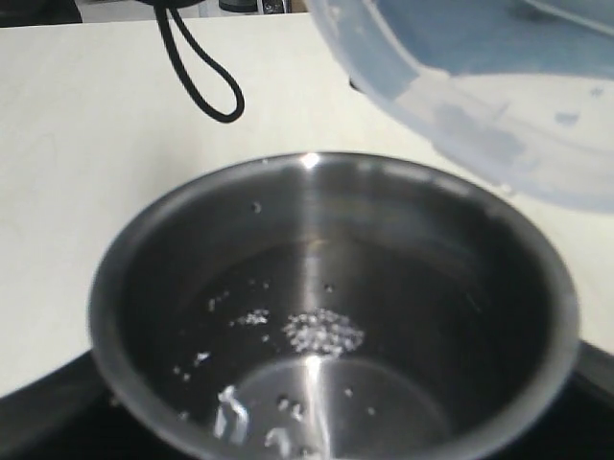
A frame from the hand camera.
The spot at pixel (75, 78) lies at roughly 410 millimetres from the camera.
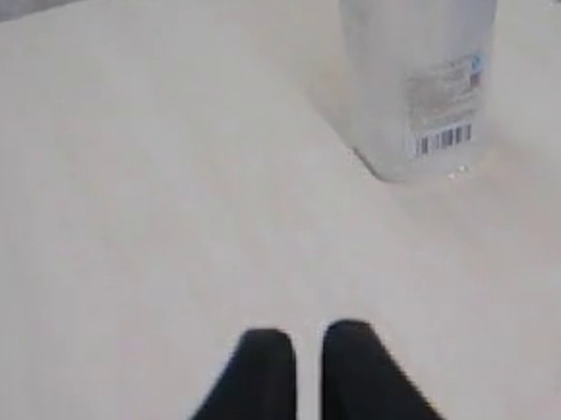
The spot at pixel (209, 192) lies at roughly 503 millimetres from the camera.
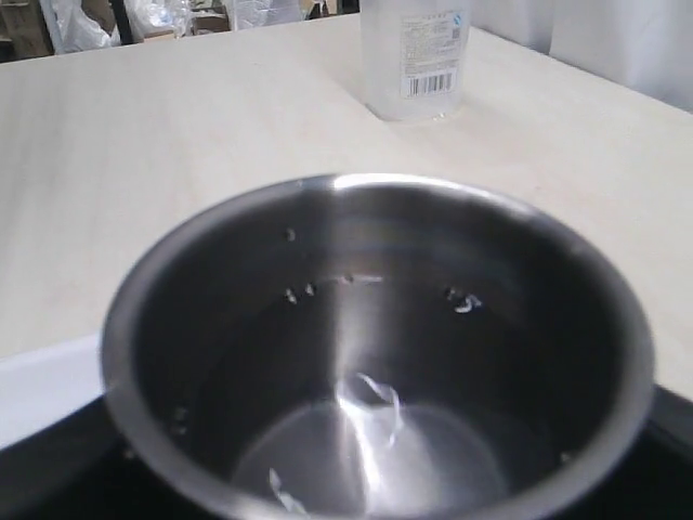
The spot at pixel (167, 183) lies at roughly 319 millimetres from the camera.
